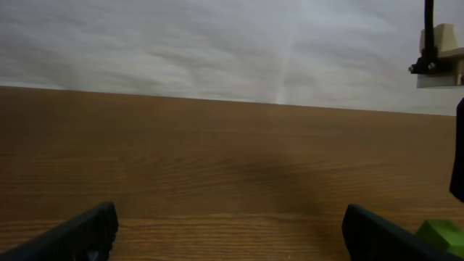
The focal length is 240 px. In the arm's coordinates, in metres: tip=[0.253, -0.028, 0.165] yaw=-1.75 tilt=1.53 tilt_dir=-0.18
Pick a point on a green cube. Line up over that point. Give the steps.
Green cube: at (441, 233)
Spot straight below the gripper: below the image
Gap right in the image ≈ 0.201 m
Gap up in the image ≈ 0.076 m
Image right, in the arm's axes = (cos(yaw), sin(yaw)) = (cos(-1.75), sin(-1.75)) = (-0.178, -0.984)
Image up, in the arm's axes = (-sin(yaw), cos(yaw)) = (0.984, -0.178)
Move = gap right × image right + gap up × image up = 0.201 × (-0.178, -0.984) + 0.076 × (0.984, -0.178) = (0.039, -0.211) m
Target = tip + move = (0.253, -0.028) + (0.039, -0.211) = (0.292, -0.239) m
Distance to move = √(0.039² + (-0.211)²) = 0.215 m
Lined up to begin with (within 0.02 m)? 0.215 ≥ 0.02, so no
